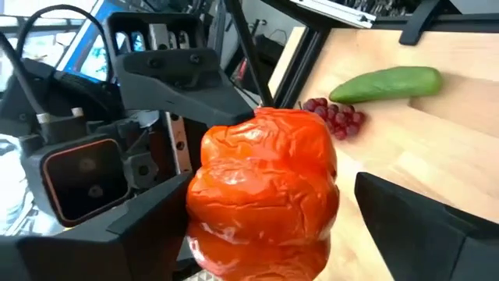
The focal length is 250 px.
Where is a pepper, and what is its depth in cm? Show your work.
Location: (265, 196)
Opposite edges: (187, 193), (338, 193)
Apparent size = 338 - 187 = 151 px
Physical size: about 5.4 cm
Depth = focal length * physical size / apparent size = 250 * 5.4 / 151 = 8.9 cm
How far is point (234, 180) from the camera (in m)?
0.085
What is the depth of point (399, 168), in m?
0.297
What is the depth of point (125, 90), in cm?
12.9
